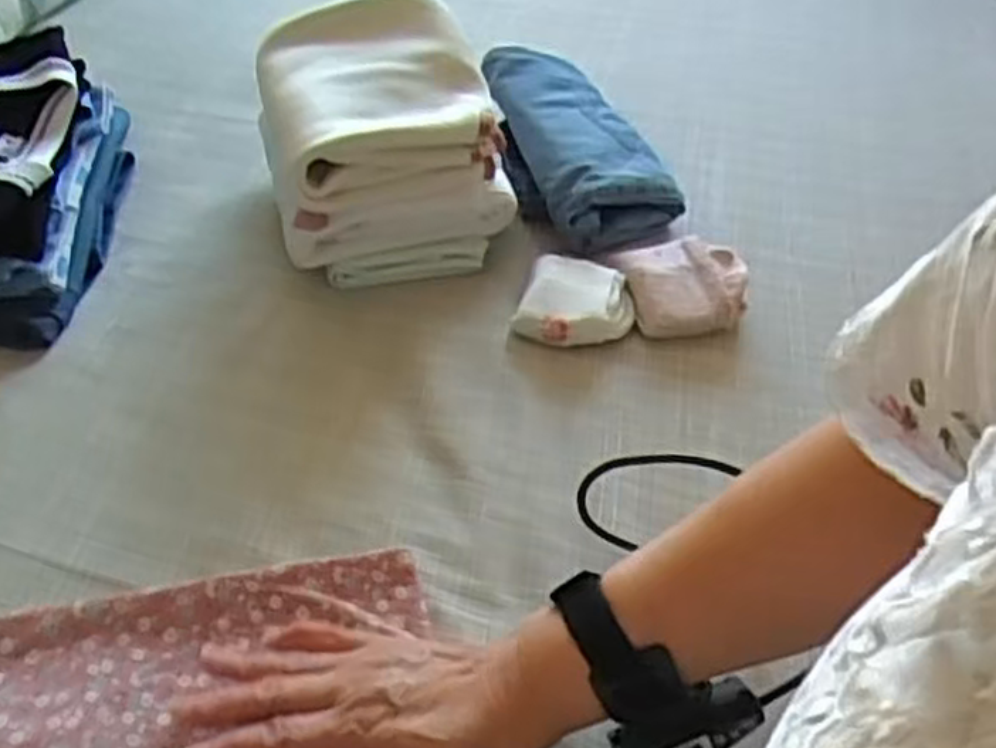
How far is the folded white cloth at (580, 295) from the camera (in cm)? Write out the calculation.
Edge pixels: (511, 319), (635, 319)
True size ≈ 8.7 cm
Apparent size = 635 - 511 = 124 px
Focal length ≈ 1010 px
Depth = focal length · true size / apparent size = 1010 · 8.7 / 124 = 70.9 cm
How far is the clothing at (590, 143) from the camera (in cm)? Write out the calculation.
Edge pixels: (488, 52), (662, 239)
True size ≈ 20.6 cm
Apparent size = √((662 - 488)² + (239 - 52)²) = 255 px
Depth = focal length · true size / apparent size = 1010 · 20.6 / 255 = 81.6 cm
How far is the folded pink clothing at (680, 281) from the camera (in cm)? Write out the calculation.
Edge pixels: (615, 269), (748, 269)
True size ≈ 9.5 cm
Apparent size = 748 - 615 = 133 px
Depth = focal length · true size / apparent size = 1010 · 9.5 / 133 = 72.1 cm
